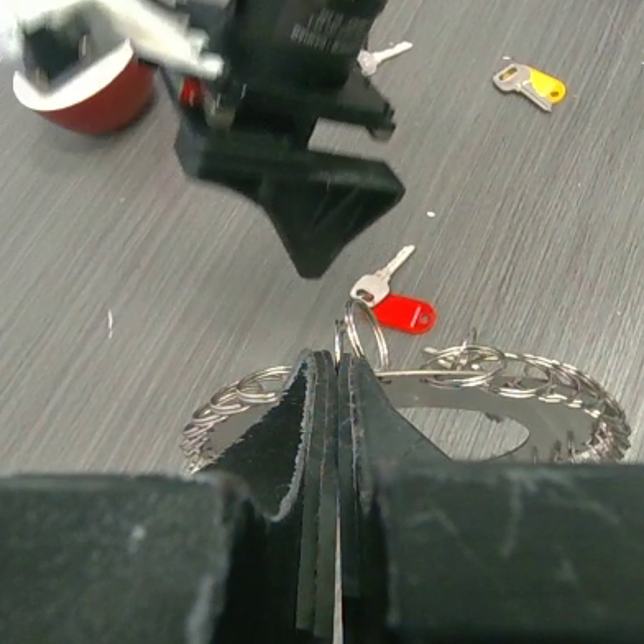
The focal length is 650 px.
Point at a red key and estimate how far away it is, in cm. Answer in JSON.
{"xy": [408, 314], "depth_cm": 39.8}
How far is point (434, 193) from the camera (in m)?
0.439
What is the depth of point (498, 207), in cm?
42.0
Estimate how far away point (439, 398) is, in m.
0.178
